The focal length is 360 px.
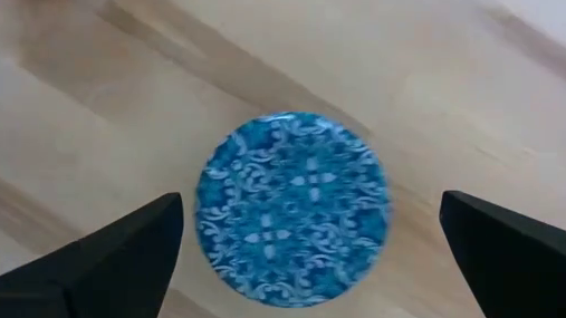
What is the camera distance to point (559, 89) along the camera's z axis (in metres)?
0.15

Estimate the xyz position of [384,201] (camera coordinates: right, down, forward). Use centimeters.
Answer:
(3.2, 1.3, 11.4)

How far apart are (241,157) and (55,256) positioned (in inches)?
2.23

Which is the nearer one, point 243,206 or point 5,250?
point 243,206

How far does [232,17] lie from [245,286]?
0.355 feet

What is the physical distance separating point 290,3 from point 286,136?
71 millimetres

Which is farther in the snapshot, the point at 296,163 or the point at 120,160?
the point at 120,160

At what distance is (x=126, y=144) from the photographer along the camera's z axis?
6.06 inches

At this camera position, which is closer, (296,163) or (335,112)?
(296,163)

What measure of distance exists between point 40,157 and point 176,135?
5.9cm

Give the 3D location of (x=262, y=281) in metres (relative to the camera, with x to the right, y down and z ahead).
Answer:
(-0.006, 0.038, 0.113)

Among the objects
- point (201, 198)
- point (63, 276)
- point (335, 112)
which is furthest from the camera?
point (335, 112)

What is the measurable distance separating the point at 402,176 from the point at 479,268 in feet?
0.20

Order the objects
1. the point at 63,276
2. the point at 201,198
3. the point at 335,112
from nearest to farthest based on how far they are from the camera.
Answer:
1. the point at 63,276
2. the point at 201,198
3. the point at 335,112

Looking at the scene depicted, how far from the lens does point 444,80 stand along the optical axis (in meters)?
0.15

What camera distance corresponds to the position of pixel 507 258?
8.2cm

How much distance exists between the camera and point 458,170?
15.0 centimetres

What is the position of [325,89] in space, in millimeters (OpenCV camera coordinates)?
(18, -29, 152)

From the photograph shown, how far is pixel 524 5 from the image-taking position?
150 millimetres

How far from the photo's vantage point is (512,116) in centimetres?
15.0

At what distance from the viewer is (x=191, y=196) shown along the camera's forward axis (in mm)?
153

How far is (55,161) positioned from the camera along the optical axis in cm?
15.4
